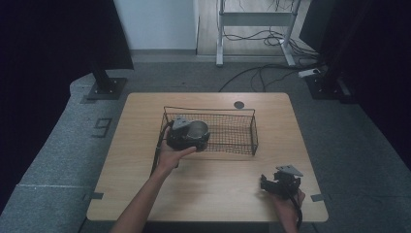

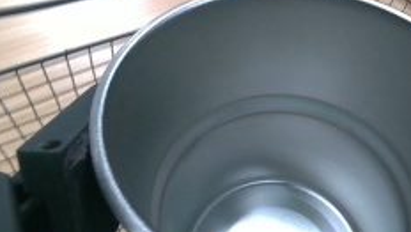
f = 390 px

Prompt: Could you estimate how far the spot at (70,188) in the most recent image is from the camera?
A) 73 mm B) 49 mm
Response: A)

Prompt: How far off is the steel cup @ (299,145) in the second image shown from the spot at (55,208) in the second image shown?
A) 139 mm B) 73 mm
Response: B)

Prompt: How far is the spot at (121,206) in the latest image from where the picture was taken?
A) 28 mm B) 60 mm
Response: B)

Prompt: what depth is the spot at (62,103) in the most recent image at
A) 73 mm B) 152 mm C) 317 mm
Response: C)

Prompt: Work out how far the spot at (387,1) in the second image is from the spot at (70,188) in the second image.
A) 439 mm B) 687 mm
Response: A)

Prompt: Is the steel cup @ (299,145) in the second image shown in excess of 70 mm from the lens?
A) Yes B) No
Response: A)

